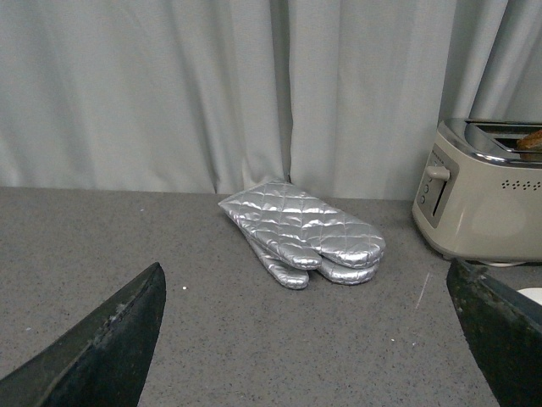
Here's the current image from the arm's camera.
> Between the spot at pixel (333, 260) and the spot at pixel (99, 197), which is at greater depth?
the spot at pixel (99, 197)
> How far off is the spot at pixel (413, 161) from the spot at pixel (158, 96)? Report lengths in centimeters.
47.7 centimetres
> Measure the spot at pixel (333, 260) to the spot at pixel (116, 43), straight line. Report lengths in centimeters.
49.1 centimetres
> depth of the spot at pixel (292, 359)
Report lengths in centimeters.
38.4 centimetres
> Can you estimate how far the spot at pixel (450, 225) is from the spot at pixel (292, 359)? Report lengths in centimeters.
30.6 centimetres
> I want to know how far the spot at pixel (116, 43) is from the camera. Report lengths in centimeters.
55.0 centimetres
